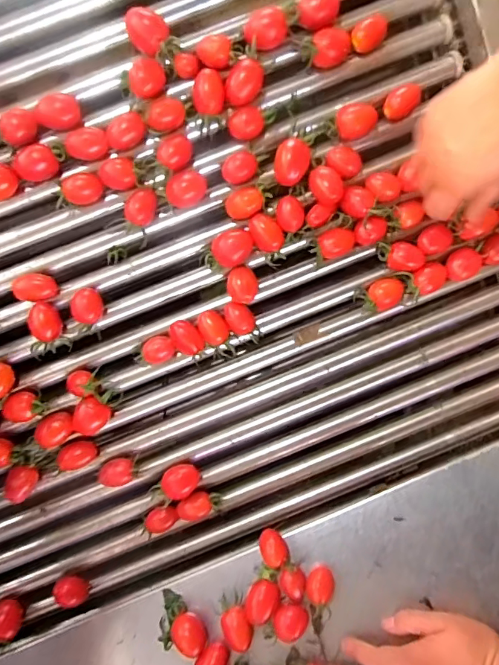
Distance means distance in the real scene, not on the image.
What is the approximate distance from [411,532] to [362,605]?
8.1 centimetres

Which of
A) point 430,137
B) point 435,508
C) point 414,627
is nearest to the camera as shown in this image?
point 430,137

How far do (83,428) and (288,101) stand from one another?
0.352 m

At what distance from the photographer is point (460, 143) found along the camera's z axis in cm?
32.3

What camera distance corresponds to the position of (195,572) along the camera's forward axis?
0.456m

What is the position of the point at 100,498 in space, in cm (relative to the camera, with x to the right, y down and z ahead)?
(-14.7, 16.4, 45.8)

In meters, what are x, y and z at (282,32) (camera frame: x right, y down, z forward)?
(0.028, -0.251, 0.389)

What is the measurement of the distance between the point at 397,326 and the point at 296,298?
10.6cm

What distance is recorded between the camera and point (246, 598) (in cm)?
42.0

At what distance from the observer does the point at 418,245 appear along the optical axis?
17.05 inches

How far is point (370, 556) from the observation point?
1.464 feet

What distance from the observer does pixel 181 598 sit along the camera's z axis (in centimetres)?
43.8

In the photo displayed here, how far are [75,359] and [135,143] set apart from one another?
0.666ft

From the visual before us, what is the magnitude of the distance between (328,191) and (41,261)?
10.41 inches

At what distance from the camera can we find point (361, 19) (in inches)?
16.10

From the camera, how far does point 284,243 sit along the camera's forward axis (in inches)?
17.12

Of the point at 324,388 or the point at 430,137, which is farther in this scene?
the point at 324,388

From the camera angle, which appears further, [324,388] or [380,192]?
[324,388]

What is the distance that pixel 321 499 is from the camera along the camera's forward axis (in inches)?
19.08

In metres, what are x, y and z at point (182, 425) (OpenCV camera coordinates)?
(-0.067, 0.092, 0.461)

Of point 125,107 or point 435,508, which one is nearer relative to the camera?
point 125,107

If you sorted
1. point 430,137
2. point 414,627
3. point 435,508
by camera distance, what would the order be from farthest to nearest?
point 435,508 → point 414,627 → point 430,137

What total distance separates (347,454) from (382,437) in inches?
1.62
